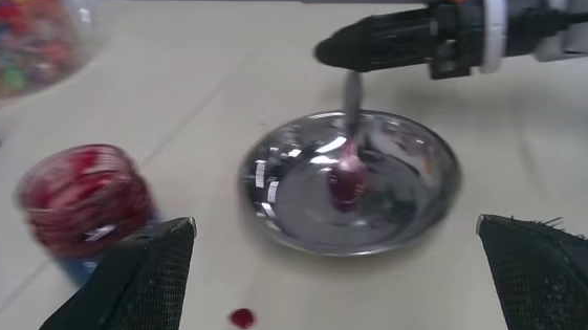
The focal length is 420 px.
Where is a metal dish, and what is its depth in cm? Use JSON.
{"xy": [412, 182], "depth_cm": 27.5}
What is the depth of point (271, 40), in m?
0.505
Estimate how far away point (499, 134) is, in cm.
31.3
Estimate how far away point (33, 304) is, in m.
0.247
